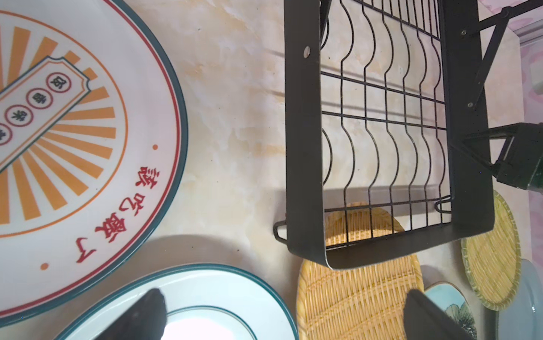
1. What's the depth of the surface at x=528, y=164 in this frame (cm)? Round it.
25 cm
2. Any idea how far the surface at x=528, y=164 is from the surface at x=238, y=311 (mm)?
317 mm
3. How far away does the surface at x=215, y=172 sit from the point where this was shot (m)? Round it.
0.22 m
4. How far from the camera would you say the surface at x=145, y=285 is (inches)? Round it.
7 in
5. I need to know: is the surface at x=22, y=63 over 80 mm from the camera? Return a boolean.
true
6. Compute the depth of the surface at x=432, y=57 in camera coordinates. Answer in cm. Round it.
38 cm
